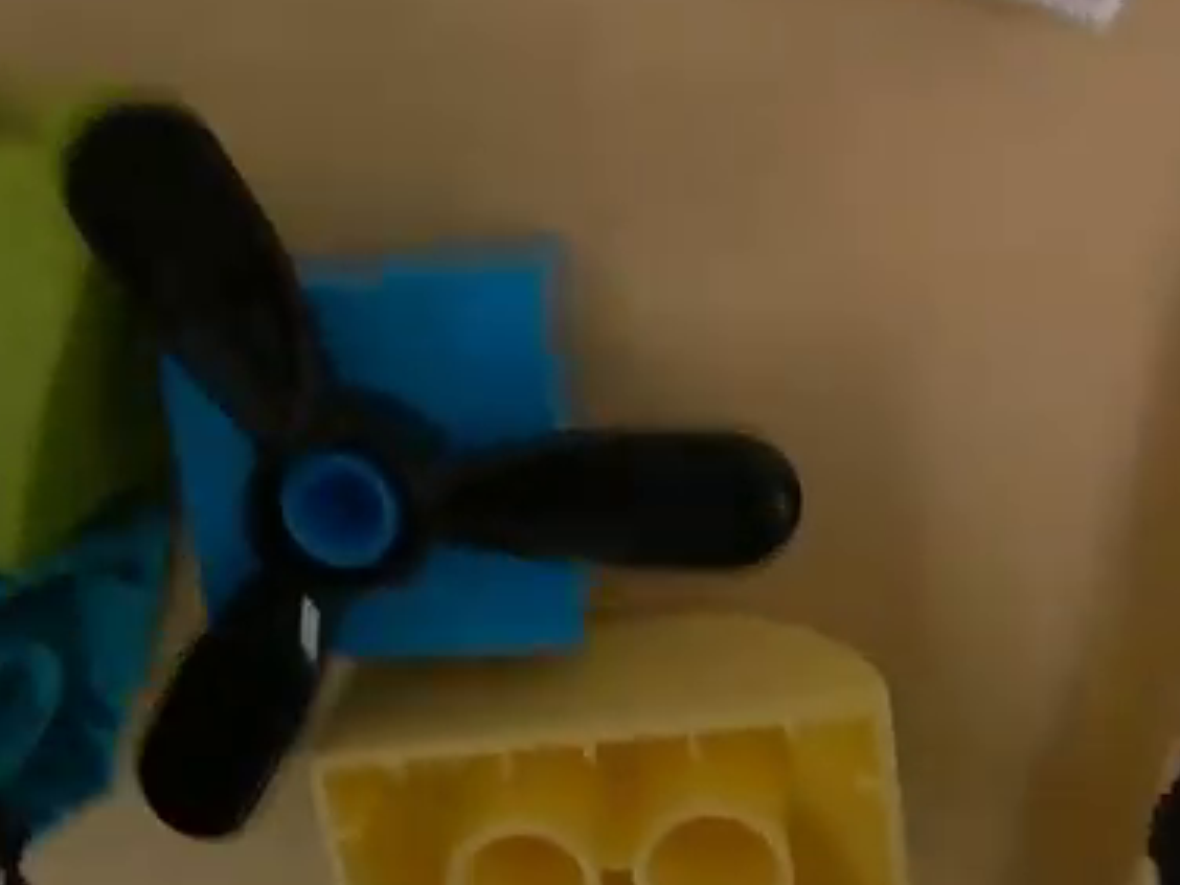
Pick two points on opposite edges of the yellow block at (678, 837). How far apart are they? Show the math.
Physical size ≈ 4.7 cm
Edge pixels: (333, 869), (898, 818)
Apparent size = √((898 − 333)² + (869 − 818)²) = 567 px
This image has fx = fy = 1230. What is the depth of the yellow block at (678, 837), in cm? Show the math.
Depth = focal length × physical size / apparent size = 1230 × 4.7 / 567 = 10.2 cm
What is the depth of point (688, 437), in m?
0.09
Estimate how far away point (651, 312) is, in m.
0.11
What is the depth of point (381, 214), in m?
0.12
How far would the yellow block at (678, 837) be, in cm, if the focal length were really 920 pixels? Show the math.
Depth = focal length × physical size / apparent size = 920 × 4.7 / 567 = 7.6 cm
